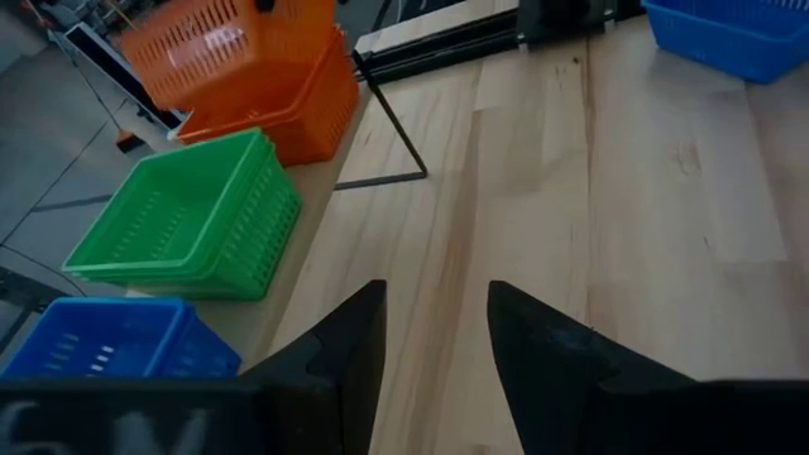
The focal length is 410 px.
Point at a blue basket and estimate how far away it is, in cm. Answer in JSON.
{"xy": [742, 36], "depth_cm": 37.3}
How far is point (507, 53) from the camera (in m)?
0.60
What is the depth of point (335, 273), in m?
0.49
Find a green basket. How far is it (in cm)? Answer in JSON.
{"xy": [190, 258], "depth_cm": 23.3}
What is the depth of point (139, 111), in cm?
349.9
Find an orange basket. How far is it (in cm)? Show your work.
Pixel: (209, 46)
Edges: (124, 54), (319, 54)
Apparent size = 319 - 124 = 195 px
Actual size ~ 16.3 cm
Distance from the camera = focal length * actual size / apparent size = 410 * 16.3 / 195 = 34.3 cm
